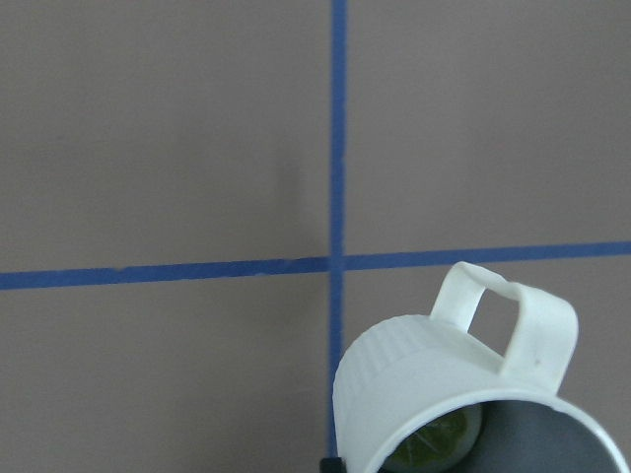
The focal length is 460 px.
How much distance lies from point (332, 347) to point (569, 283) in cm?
17.5

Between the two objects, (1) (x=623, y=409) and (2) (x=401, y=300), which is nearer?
(2) (x=401, y=300)

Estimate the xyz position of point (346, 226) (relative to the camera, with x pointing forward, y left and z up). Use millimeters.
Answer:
(294, -20, 8)

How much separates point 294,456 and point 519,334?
19.6cm

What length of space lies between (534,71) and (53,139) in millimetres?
307

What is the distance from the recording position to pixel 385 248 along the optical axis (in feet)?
0.98

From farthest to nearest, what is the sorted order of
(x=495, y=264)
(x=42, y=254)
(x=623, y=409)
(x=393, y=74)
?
1. (x=623, y=409)
2. (x=495, y=264)
3. (x=393, y=74)
4. (x=42, y=254)

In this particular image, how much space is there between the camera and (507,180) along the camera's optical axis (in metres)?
0.31

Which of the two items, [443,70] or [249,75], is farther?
[443,70]

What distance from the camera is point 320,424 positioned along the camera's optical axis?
0.30 m

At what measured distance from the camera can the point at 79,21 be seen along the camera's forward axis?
0.26m

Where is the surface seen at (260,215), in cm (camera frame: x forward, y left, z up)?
(28.5, 3.4, 1.5)

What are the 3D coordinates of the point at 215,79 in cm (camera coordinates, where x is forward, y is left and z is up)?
(27.5, 6.0, 9.6)

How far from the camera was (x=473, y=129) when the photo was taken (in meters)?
0.30

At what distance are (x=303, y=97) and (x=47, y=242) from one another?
0.17 meters

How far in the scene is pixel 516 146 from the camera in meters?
0.31

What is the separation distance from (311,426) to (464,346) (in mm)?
150

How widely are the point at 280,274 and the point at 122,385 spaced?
0.384 ft

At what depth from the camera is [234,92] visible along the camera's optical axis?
277 mm

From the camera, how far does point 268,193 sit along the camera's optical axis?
0.934ft

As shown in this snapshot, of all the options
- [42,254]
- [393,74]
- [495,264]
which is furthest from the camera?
[495,264]

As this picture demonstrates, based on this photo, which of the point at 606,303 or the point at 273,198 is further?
the point at 606,303

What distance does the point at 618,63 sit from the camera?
0.32 m
